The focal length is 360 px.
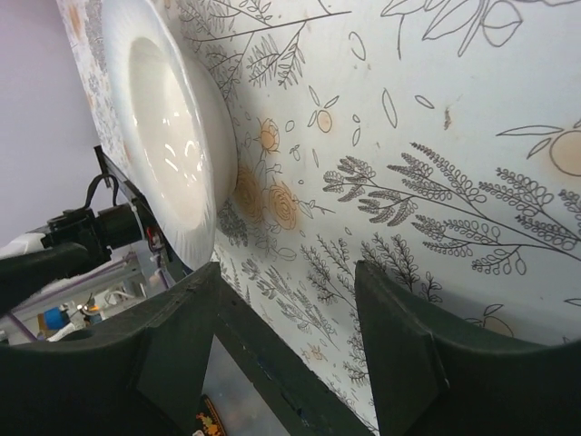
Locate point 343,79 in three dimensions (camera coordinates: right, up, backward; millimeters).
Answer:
(20, 53, -132)

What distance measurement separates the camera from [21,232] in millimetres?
726

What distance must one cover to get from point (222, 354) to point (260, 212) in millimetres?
280

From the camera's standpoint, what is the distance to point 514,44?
0.084m

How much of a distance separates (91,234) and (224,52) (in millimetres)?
391

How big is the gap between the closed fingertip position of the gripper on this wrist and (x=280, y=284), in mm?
90

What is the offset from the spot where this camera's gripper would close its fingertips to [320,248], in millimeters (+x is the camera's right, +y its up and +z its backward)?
(17, 6, -33)

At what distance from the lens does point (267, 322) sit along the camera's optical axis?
27.9 cm

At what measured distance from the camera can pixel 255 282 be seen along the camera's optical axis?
0.886 feet

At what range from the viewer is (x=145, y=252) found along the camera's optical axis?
0.695m

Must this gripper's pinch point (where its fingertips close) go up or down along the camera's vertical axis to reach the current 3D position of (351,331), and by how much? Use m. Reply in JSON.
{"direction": "down", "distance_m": 0.037}

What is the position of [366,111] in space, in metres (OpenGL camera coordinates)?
(0.027, 0.040, -0.128)

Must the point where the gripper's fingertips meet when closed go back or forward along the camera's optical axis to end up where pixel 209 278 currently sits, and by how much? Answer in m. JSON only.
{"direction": "back", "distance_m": 0.024}

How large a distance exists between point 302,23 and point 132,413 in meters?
0.140

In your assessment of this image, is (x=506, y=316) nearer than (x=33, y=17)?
Yes

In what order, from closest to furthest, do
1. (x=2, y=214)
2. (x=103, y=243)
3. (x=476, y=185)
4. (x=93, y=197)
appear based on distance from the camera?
(x=476, y=185)
(x=103, y=243)
(x=2, y=214)
(x=93, y=197)

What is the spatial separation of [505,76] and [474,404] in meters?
0.076

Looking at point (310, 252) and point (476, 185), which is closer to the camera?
point (476, 185)

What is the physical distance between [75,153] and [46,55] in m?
0.185

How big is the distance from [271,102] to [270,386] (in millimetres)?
257

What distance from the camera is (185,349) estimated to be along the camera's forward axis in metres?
0.099

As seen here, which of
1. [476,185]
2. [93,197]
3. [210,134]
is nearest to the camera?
[476,185]

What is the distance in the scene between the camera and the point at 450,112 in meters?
0.102

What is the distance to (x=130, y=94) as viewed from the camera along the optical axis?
0.270 meters

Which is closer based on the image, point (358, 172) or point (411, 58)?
point (411, 58)

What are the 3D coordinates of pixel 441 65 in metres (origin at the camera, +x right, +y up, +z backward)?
(0.043, 0.044, -0.100)

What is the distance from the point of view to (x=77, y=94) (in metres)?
0.689
